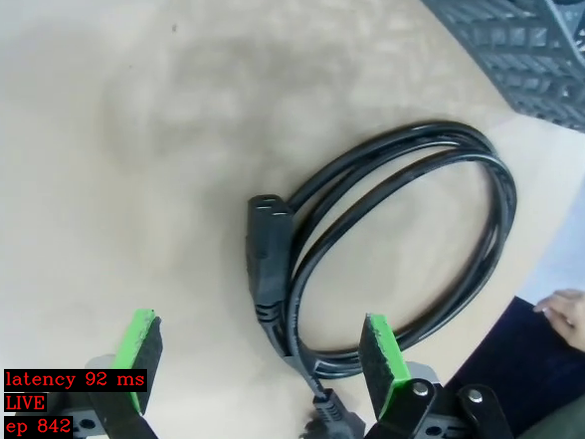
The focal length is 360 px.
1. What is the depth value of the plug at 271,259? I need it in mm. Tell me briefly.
148 mm or so.
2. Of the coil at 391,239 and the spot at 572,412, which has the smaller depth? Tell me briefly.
The coil at 391,239, I think.
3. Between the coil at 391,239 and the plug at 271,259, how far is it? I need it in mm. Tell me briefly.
Estimated: 75 mm.
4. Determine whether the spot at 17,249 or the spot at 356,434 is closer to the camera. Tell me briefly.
the spot at 17,249
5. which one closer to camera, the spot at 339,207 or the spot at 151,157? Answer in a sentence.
The spot at 151,157 is closer to the camera.
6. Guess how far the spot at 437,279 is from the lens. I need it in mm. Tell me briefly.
210 mm.
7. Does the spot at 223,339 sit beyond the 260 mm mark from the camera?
no
